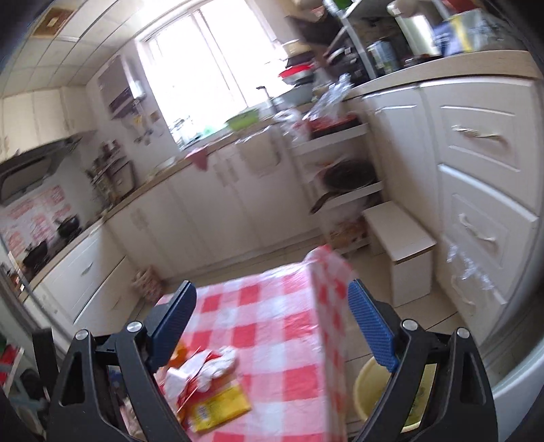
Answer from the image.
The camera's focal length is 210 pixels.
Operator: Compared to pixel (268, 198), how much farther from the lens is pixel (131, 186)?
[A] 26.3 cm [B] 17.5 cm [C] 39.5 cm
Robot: [C]
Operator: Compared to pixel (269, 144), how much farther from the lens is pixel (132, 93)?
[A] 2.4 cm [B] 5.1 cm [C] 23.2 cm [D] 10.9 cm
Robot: [C]
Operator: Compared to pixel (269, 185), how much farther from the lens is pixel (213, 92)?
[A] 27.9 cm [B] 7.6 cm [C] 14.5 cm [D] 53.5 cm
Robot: [A]
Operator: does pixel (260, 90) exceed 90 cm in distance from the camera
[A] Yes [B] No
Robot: [A]
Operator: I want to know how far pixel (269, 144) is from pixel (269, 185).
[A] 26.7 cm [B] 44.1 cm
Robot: [A]
